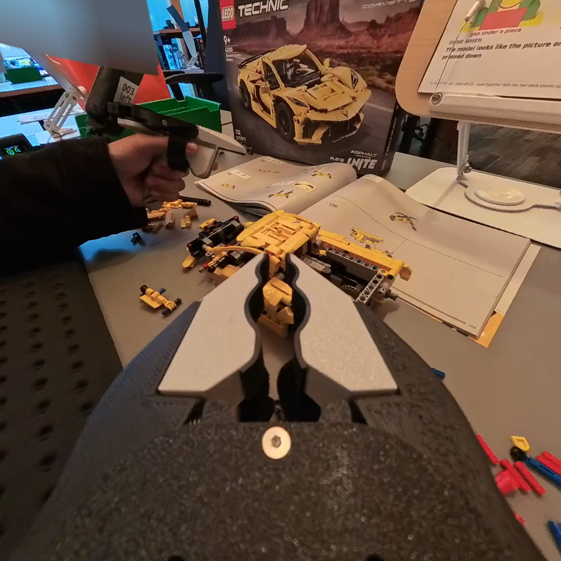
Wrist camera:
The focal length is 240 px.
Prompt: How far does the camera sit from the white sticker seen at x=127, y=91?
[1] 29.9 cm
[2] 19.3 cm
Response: [1]

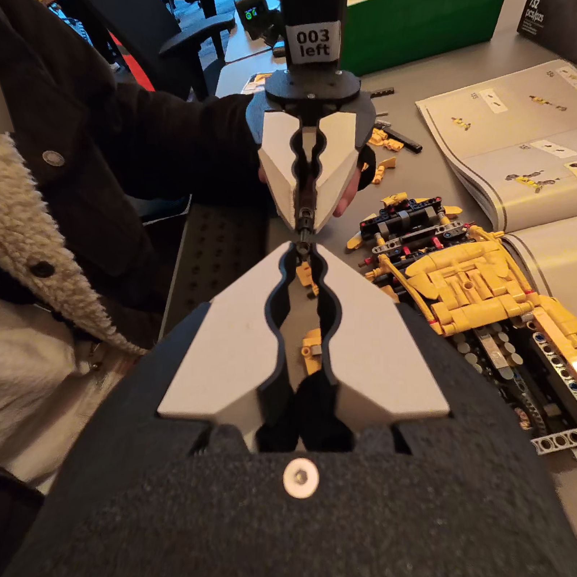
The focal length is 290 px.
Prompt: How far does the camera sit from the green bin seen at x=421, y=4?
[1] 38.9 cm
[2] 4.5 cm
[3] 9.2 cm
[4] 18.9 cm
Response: [1]

